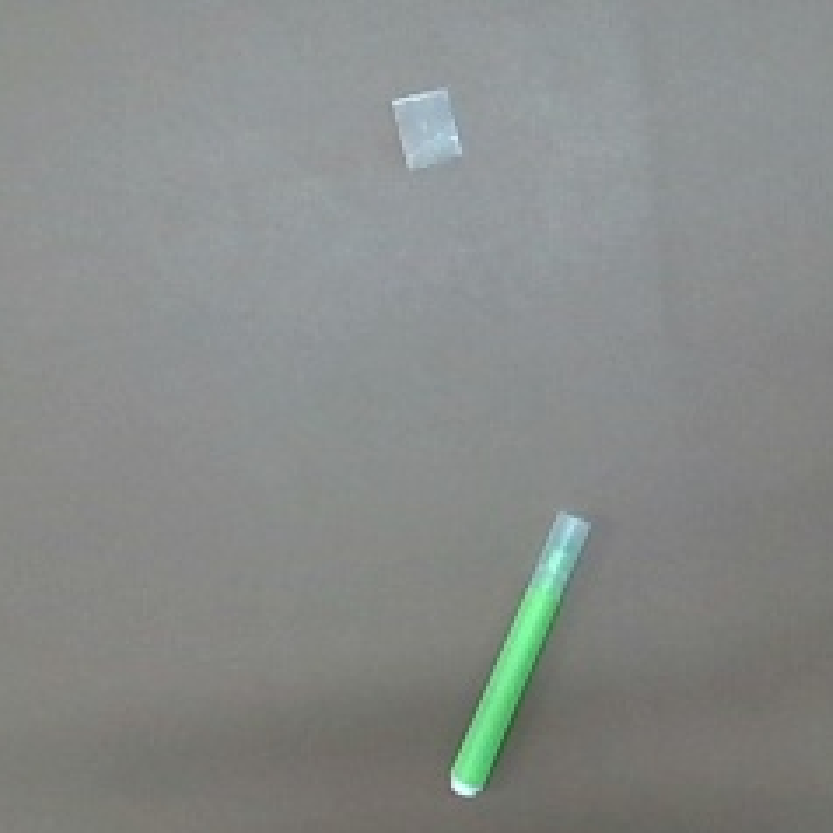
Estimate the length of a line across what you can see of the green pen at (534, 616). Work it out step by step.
Actual size ~ 13.0 cm
Opposite edges: (462, 791), (576, 516)
Apparent size = sqrt((576 - 462)**2 + (791 - 516)**2) = 298 px
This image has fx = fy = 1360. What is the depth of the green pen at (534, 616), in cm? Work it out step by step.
Depth = focal length * actual size / apparent size = 1360 * 13.0 / 298 = 59.3 cm
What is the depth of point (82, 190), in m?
0.585
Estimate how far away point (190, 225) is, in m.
0.584
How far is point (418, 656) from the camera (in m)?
0.599
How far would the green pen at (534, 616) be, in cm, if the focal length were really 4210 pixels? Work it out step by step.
Depth = focal length * actual size / apparent size = 4210 * 13.0 / 298 = 183.7 cm
